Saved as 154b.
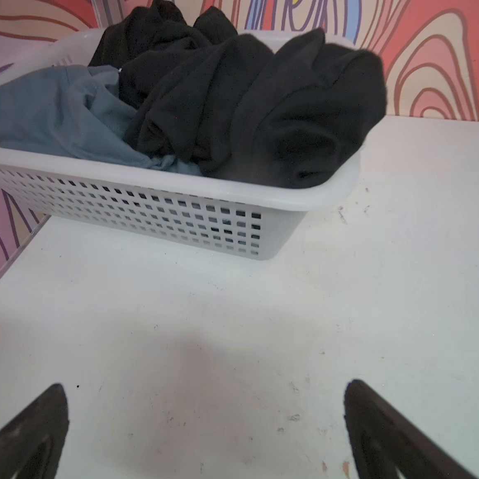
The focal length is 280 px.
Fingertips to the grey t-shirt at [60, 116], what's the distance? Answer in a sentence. Distance from the claw tips to the grey t-shirt at [60, 116] is estimated at 0.258 meters.
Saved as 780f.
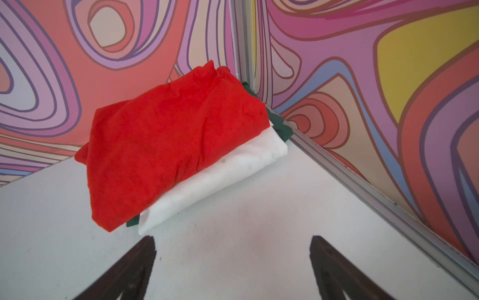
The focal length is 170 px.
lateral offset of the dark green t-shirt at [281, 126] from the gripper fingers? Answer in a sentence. The left/right gap between the gripper fingers and the dark green t-shirt at [281, 126] measures 0.086 meters right.
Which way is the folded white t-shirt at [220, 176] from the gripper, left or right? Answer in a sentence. Horizontally, the folded white t-shirt at [220, 176] is offset from the gripper to the left.
